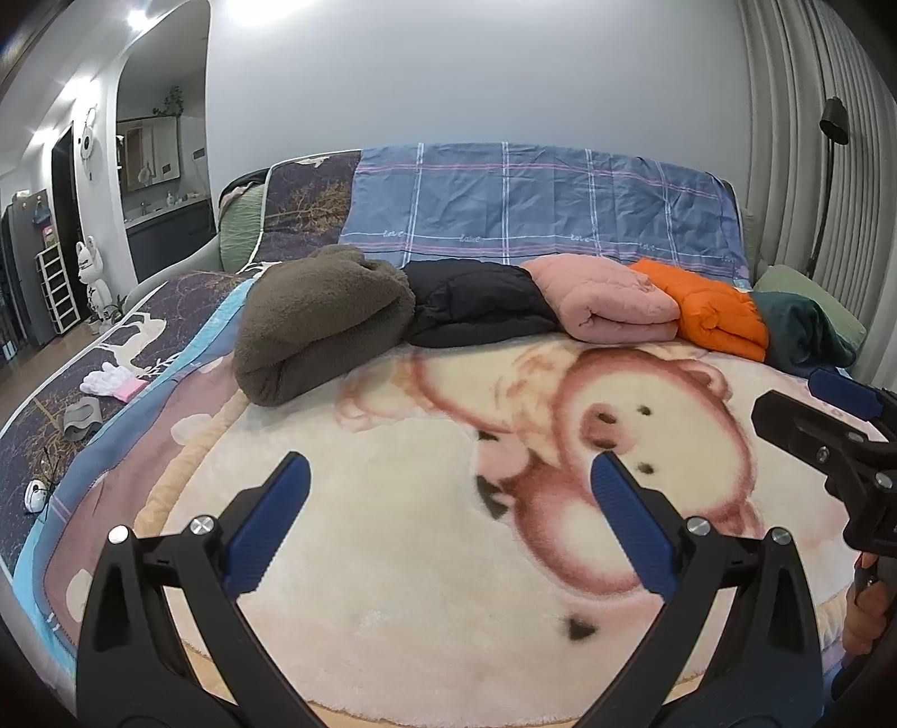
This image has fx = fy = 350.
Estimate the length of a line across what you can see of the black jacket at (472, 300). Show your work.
Physical size ~ 18.7 cm
Edges: (415, 305), (542, 296)
Apparent size = sqrt((542 - 415)**2 + (305 - 296)**2) = 127 px
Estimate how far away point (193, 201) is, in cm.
226.0
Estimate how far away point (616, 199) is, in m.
1.031
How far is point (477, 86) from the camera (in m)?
1.030
